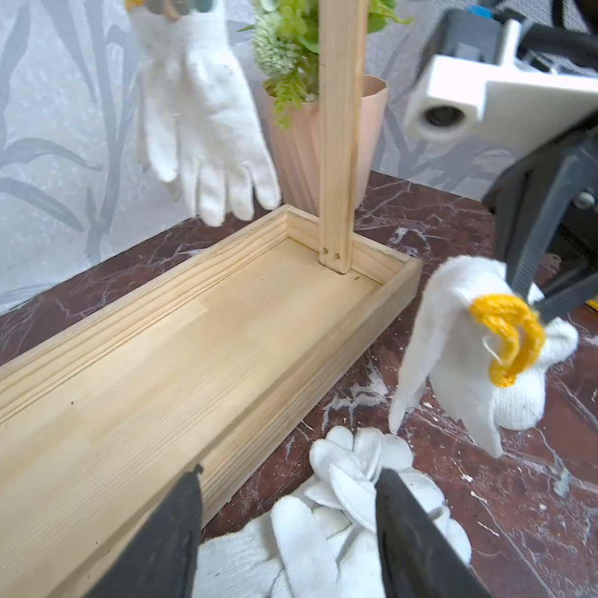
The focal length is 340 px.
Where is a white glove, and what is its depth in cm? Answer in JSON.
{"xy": [202, 144], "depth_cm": 26.4}
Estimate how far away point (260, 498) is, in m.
0.280
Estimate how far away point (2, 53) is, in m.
0.401
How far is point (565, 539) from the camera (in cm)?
24.9
